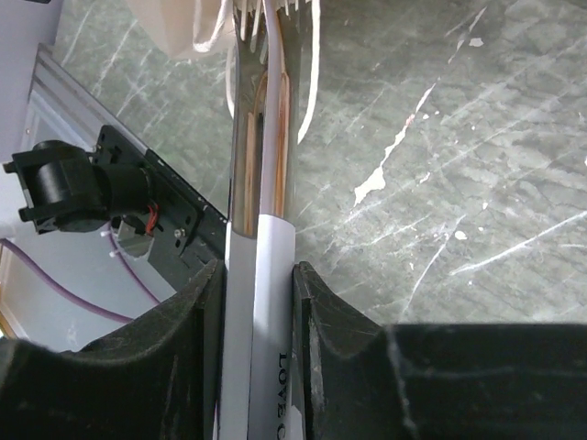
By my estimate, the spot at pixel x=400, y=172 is 33.1 centimeters from the camera.
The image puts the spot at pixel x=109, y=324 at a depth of 58.4 centimeters.
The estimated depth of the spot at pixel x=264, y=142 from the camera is 14.3 centimeters.
